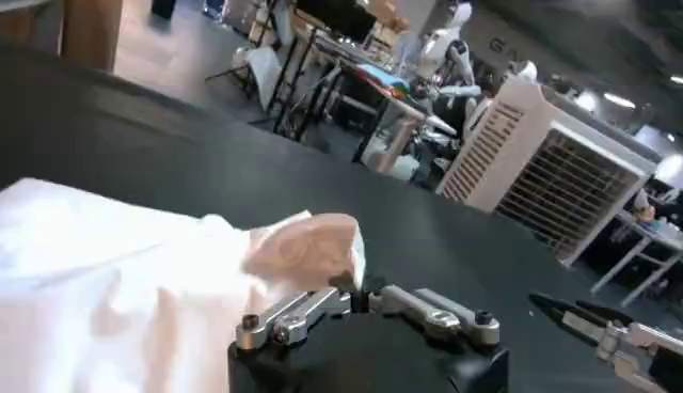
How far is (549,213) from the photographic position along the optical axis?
142.1 centimetres

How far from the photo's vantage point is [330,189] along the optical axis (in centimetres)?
52.5

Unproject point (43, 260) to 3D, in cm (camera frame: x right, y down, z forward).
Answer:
(-20.1, 4.3, 23.7)

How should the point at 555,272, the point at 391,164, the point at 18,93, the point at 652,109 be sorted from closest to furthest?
the point at 18,93
the point at 555,272
the point at 391,164
the point at 652,109

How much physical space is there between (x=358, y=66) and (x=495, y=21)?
4609 millimetres

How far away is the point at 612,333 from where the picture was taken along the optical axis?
0.239 meters

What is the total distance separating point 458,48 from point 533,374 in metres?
2.825

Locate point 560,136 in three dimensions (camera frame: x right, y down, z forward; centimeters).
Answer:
(80.3, -21.9, 126.7)

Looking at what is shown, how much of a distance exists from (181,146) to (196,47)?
4.181 meters

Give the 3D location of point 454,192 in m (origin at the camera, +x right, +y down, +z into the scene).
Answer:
(0.548, -0.019, 1.674)

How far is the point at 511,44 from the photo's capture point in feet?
18.160

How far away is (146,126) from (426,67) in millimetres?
2783

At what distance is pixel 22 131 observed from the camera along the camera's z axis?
0.335 meters

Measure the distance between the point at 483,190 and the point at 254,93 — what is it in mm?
2767

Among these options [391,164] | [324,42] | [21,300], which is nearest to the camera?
[21,300]

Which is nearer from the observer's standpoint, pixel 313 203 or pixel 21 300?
pixel 21 300

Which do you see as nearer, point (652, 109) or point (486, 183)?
point (486, 183)

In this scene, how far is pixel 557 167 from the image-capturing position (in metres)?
1.320

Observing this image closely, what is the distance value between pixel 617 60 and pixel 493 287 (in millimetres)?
6426

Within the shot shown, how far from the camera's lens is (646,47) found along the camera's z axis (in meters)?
4.989

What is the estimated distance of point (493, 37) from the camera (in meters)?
5.601

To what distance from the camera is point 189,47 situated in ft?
12.672

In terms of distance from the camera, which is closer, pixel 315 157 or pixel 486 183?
pixel 315 157
